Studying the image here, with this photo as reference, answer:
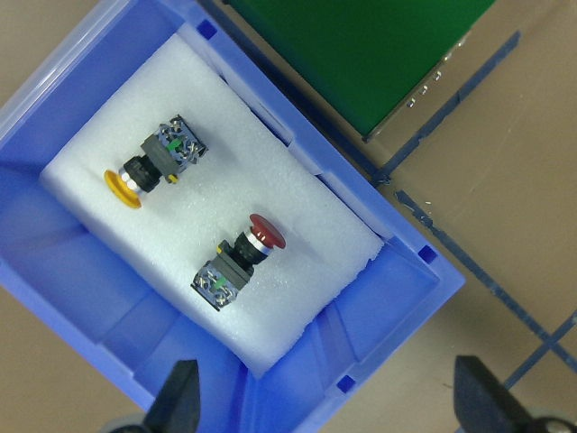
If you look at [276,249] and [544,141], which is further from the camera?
[544,141]

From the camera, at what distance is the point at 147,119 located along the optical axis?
1.161 feet

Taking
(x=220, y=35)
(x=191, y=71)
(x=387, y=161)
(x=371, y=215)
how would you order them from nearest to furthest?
1. (x=220, y=35)
2. (x=371, y=215)
3. (x=191, y=71)
4. (x=387, y=161)

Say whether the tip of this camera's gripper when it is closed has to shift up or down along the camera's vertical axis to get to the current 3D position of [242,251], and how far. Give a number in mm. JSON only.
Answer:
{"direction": "up", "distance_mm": 31}

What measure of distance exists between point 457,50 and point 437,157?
0.099 metres

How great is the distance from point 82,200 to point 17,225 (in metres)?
0.069

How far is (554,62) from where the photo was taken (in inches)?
15.30

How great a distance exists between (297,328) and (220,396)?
0.289 feet

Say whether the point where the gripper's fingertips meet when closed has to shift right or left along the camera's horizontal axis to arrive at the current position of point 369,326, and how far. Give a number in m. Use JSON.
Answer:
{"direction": "right", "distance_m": 0.042}

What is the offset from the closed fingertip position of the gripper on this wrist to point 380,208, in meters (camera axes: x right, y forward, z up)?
(0.042, 0.097, 0.063)

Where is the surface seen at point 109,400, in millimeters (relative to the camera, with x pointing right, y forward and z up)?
(-177, 408, -178)

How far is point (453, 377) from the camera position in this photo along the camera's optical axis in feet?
1.362

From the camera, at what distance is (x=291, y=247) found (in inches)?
14.42

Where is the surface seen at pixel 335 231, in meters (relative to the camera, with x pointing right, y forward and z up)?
(0.039, 0.366, -0.012)

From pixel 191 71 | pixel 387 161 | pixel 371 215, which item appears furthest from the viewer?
pixel 387 161

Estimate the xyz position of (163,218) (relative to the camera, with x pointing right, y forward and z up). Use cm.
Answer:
(-11.0, 36.1, 0.0)

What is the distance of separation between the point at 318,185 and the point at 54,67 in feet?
0.737

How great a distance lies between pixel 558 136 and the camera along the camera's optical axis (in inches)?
15.55

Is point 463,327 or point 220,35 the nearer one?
point 220,35

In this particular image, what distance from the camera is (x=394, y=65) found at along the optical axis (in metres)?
0.313

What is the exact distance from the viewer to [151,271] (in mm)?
365

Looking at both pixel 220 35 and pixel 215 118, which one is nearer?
pixel 220 35

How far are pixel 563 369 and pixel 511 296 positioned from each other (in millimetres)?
95

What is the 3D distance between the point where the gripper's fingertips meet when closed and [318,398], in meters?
0.127

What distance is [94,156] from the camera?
356 mm

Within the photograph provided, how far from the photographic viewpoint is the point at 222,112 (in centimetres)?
35.4

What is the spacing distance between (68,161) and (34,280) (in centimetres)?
12.9
